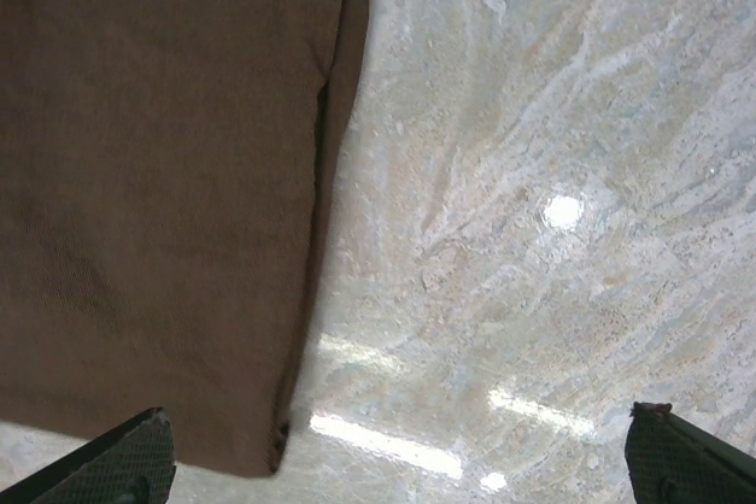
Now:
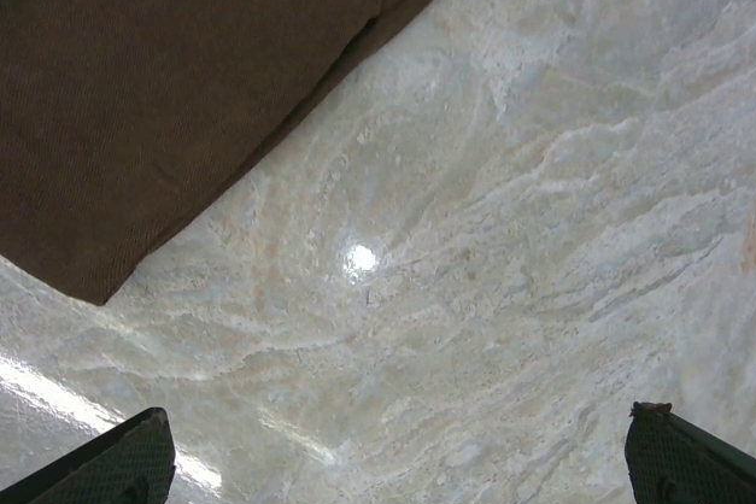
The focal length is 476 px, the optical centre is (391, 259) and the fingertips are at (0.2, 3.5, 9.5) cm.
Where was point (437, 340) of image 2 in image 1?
[523, 304]
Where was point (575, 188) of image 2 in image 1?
[649, 50]
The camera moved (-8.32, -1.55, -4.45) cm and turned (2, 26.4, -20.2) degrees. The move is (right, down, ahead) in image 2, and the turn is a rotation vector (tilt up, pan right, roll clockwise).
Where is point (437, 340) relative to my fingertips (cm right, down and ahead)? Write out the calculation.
Match in image 1: (523, 304)
Lens distortion: small
Without the rotation = (523, 304) rotated by (-2, -26.4, 20.2) degrees = (277, 324)
Parallax in x = 277 - 437 = -160 px
Pixels from centre = 277 - 391 = -114 px
Depth = (focal length * move right - pixels from centre * move ahead) / parallax = (476 * (-8.32) - (-114) * (-4.45)) / (-160) = (-3960.32 - 507.3) / (-160) = -4467.62 / (-160) = 27.9 cm
Right of the camera = (x - centre x) * depth / focal length = (437 - 391) * 27.9 / 476 = 2.7 cm
Down from the camera = (y - centre y) * depth / focal length = (340 - 259) * 27.9 / 476 = 4.7 cm
From the fingertips = (right, down, depth) - fingertips = (2.7, 4.7, 27.9) - (0.2, 3.5, 9.5) = (2.5, 1.2, 18.4) cm
Between the fingers? no
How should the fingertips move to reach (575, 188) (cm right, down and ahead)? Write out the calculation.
Match in image 1: (649, 50)
Lens distortion: small
Without the rotation = (649, 50) rotated by (-2, -26.4, 20.2) degrees = (454, 148)
Parallax in x = 454 - 575 = -121 px
Pixels from centre = 454 - 391 = 63 px
Depth = (focal length * move right - pixels from centre * move ahead) / parallax = (476 * (-8.32) - 63 * (-4.45)) / (-121) = (-3960.32 - (-280.35)) / (-121) = -3679.97 / (-121) = 30.4 cm
Right of the camera ≈ 11.9 cm
Down from the camera ≈ -4.5 cm
From the fingertips = (right, down, depth) - fingertips = (11.9, -4.5, 30.4) - (0.2, 3.5, 9.5) = (11.7, -8.0, 20.9) cm
Between the fingers? no
